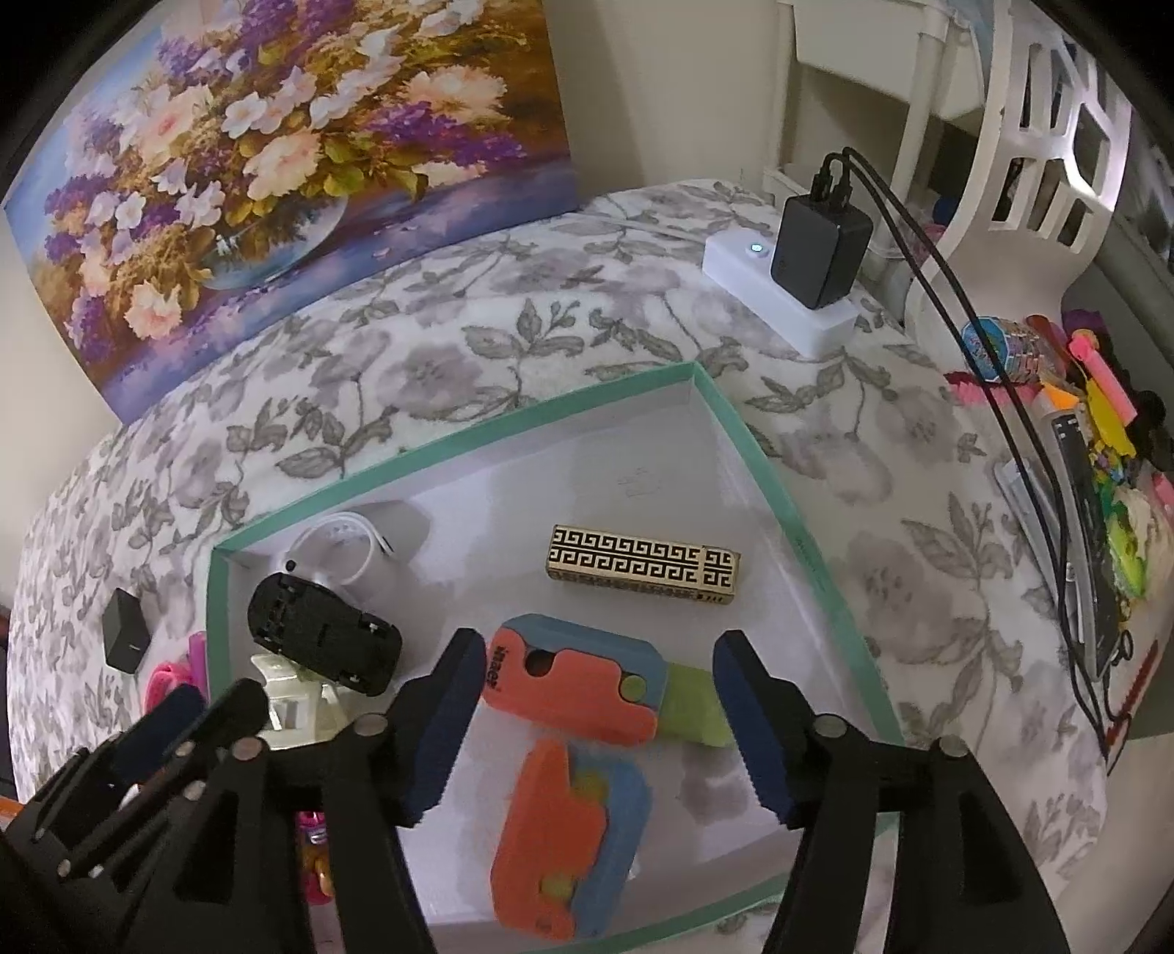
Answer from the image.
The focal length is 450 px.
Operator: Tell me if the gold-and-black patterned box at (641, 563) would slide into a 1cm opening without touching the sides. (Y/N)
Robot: N
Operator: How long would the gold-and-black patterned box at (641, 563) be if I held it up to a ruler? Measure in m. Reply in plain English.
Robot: The estimated length of the gold-and-black patterned box at (641, 563) is 0.080m.
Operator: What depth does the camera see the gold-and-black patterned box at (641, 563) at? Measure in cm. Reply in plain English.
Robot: The gold-and-black patterned box at (641, 563) lies at roughly 18.4cm from the camera.
